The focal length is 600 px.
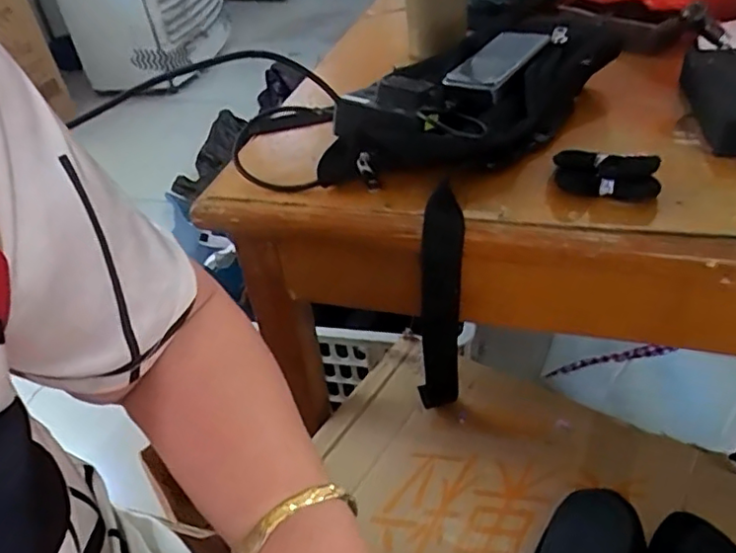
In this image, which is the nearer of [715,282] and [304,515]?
[304,515]

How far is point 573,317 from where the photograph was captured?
48.2 cm

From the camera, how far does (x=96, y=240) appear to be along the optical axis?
9.82 inches

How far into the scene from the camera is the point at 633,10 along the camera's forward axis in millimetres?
664

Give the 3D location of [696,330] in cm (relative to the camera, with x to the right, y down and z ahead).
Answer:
(25.1, 4.1, 46.1)

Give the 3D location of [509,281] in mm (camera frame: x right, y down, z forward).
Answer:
(107, 4, 457)

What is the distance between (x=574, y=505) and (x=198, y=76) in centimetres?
197.7

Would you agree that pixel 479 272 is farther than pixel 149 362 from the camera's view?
Yes

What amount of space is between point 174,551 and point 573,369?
0.685 m

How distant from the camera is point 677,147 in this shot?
1.590ft

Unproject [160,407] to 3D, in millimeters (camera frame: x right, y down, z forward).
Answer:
(-107, 68, 312)

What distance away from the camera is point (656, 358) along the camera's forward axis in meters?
0.894

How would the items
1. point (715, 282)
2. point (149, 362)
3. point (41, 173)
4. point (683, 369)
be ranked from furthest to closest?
point (683, 369) → point (715, 282) → point (149, 362) → point (41, 173)

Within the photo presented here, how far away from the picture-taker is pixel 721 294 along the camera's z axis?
423 mm

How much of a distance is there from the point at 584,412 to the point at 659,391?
1.039 feet

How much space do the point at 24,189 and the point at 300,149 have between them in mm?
358

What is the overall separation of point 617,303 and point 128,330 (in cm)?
34.9

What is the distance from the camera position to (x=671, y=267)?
41.2 centimetres

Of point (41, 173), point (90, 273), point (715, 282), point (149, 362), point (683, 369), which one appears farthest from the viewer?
point (683, 369)

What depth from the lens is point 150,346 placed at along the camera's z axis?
0.295 metres

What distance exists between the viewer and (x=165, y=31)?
2.048 metres

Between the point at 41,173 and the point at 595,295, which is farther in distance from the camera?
the point at 595,295

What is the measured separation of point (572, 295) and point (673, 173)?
0.117 metres
